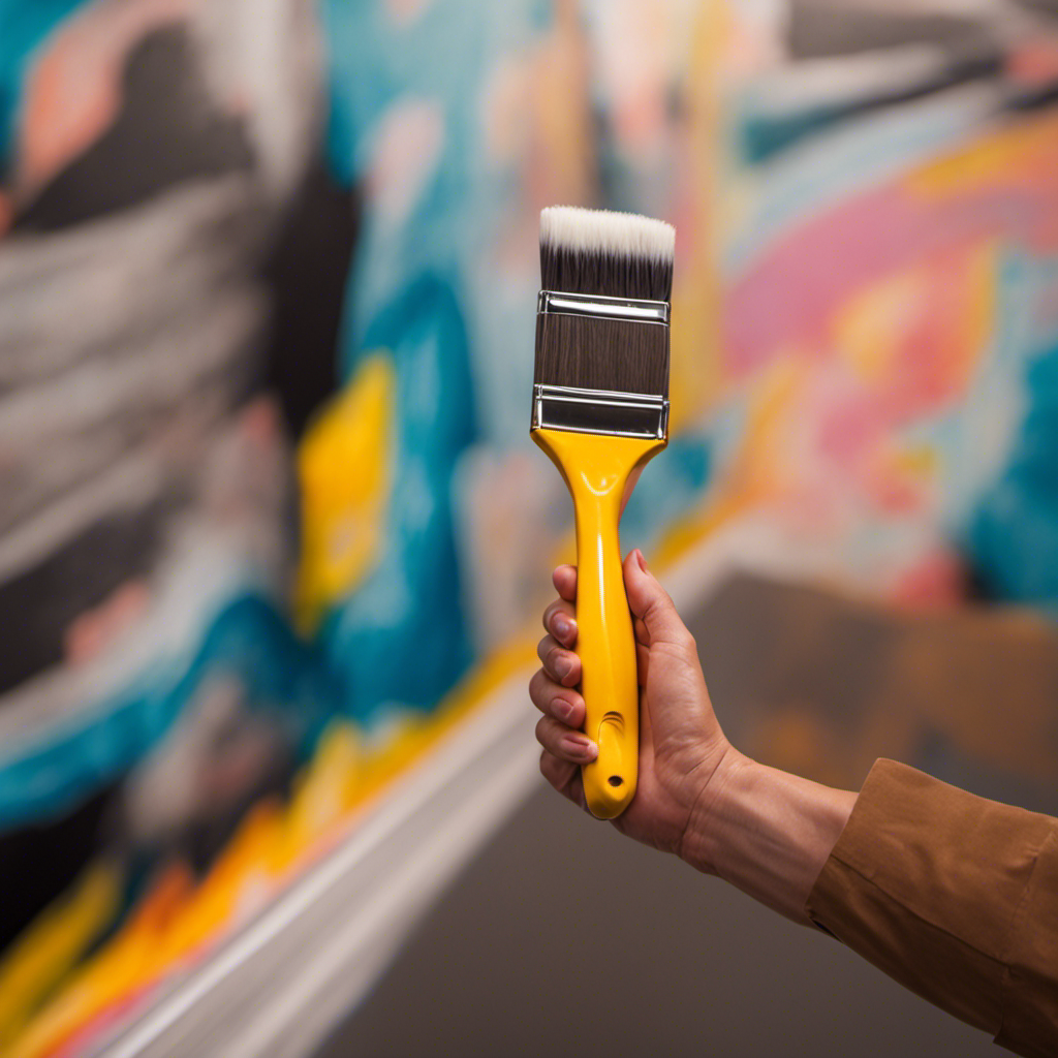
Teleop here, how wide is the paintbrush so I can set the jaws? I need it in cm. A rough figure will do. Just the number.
5

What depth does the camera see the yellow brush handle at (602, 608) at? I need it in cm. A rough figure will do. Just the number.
54

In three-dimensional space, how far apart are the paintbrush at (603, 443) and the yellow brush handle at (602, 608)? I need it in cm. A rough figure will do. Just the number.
6

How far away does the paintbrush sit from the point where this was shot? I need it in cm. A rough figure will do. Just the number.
57

